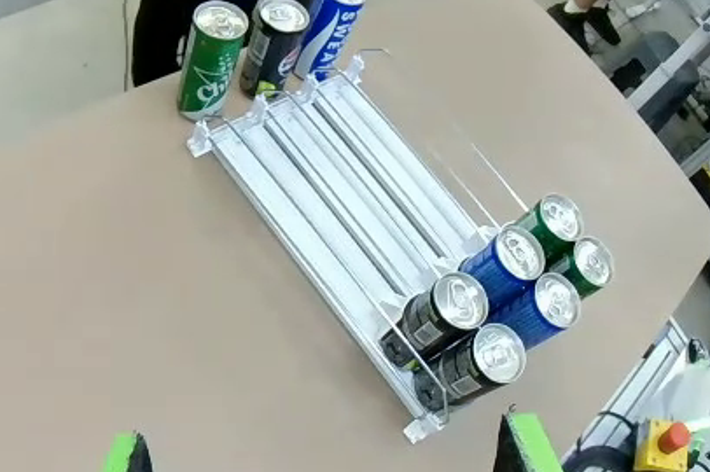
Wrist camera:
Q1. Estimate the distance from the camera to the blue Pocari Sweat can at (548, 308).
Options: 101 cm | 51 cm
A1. 51 cm

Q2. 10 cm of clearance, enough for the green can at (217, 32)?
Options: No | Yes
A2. Yes

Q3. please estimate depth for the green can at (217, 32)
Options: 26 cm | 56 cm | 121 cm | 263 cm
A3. 56 cm

